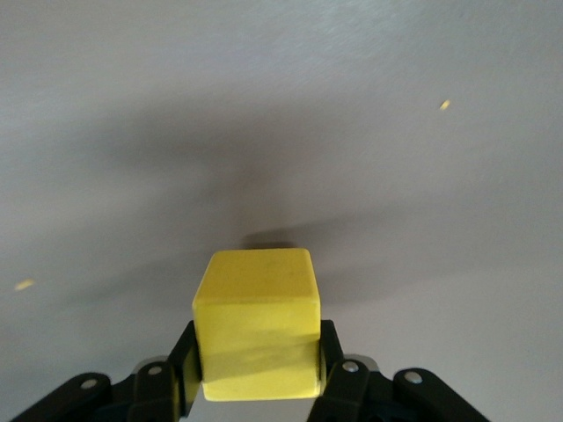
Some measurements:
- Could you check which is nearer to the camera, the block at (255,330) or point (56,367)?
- the block at (255,330)
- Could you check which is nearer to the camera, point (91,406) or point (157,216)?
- point (91,406)
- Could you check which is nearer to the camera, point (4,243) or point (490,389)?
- point (4,243)
